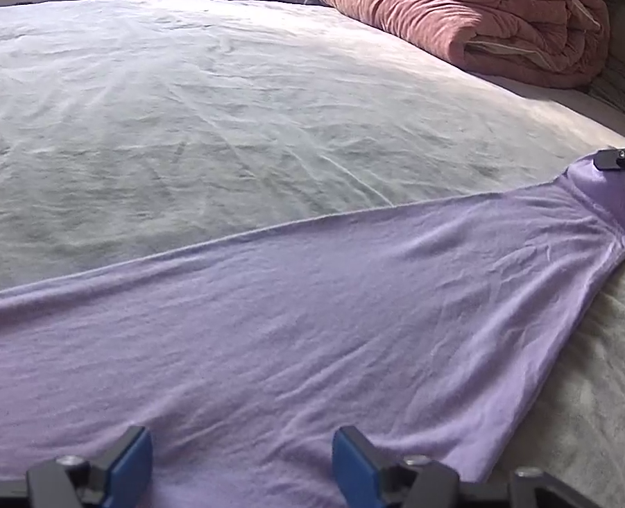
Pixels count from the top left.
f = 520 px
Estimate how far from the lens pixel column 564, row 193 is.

about 46.2 cm

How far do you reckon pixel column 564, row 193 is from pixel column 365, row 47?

about 60.3 cm

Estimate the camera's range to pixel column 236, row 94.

about 51.8 cm

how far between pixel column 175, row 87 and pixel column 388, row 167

about 24.7 cm

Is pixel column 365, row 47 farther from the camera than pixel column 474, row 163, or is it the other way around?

pixel column 365, row 47

